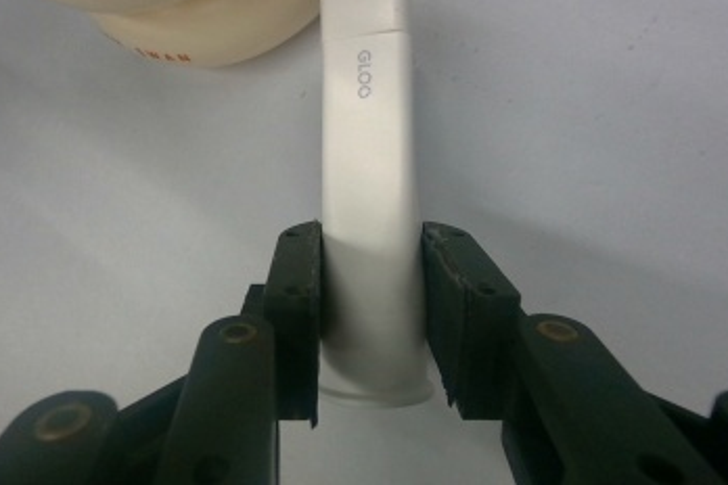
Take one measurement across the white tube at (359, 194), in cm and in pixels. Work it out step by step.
Physical size ≈ 1.7 cm
Edges: (323, 194), (415, 194)
Size in pixels = 415 - 323 = 92 px
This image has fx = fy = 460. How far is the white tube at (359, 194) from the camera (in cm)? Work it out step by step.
Distance from the camera = focal length × physical size / size in pixels = 460 × 1.7 / 92 = 8.5 cm
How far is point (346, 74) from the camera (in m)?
0.086
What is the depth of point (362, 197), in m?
0.083
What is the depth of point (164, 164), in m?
0.150
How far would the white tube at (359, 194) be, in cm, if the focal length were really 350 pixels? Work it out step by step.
Distance from the camera = focal length × physical size / size in pixels = 350 × 1.7 / 92 = 6.5 cm
